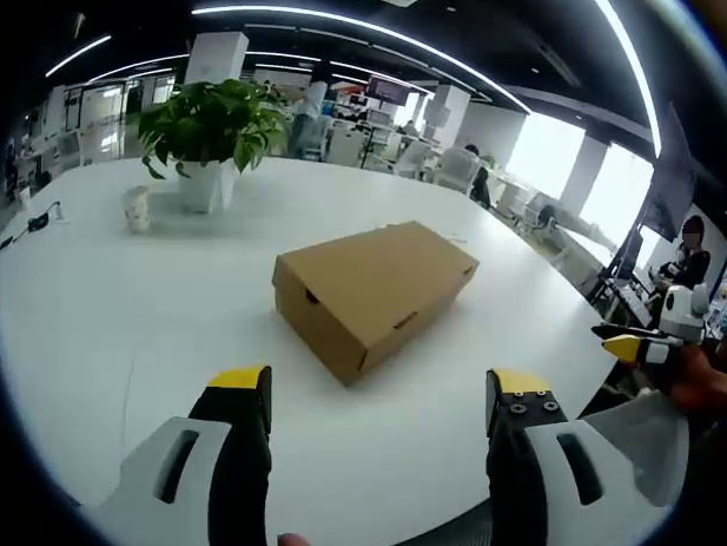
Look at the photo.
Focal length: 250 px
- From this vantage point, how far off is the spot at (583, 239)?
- about 2.00 m
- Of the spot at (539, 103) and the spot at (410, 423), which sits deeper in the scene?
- the spot at (539, 103)
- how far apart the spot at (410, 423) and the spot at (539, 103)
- about 6.73 m
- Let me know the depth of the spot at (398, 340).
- about 0.28 m
